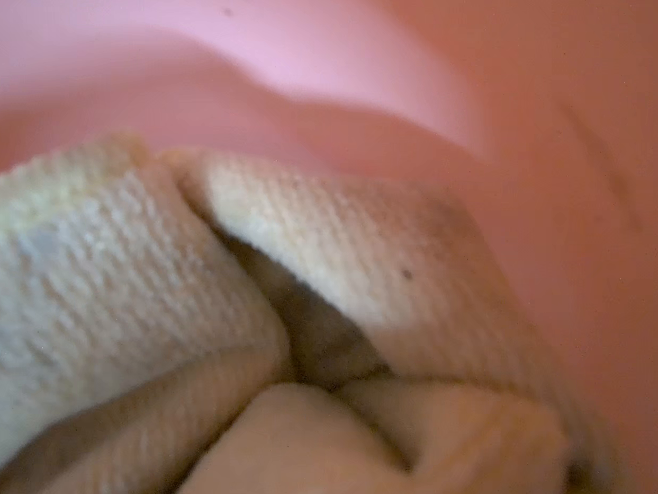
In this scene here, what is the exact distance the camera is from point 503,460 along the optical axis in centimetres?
6.8

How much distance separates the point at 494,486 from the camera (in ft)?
0.22

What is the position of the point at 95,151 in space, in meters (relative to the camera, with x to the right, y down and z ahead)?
(-0.036, -0.013, 0.052)

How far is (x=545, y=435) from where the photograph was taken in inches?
2.81

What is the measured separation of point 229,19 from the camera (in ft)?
0.23

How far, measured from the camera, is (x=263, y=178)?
0.06 m

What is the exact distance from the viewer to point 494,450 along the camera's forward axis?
2.67 inches

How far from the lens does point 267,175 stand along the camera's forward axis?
6.1cm

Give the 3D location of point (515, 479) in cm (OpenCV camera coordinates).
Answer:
(3.5, 4.1, 6.7)

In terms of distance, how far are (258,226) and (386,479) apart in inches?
1.92

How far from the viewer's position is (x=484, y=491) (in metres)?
0.07

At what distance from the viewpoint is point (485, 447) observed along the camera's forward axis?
6.8 centimetres

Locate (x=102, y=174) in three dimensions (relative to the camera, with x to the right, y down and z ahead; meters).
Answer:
(-0.035, -0.010, 0.052)
